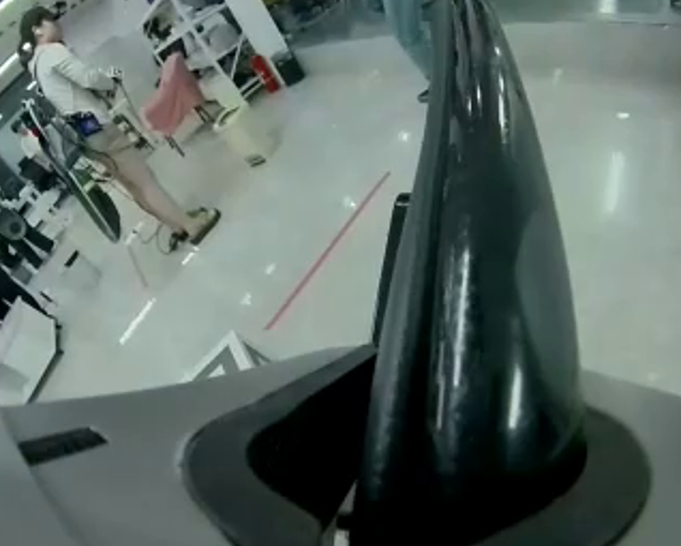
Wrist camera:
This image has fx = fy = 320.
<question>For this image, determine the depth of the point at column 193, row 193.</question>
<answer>2373 millimetres</answer>
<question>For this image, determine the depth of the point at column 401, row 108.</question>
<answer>1715 millimetres</answer>
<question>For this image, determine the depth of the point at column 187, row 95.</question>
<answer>2725 millimetres</answer>
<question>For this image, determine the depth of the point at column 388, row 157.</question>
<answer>1527 millimetres</answer>
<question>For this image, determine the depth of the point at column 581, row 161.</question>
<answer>969 millimetres</answer>
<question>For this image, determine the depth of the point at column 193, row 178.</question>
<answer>2539 millimetres</answer>
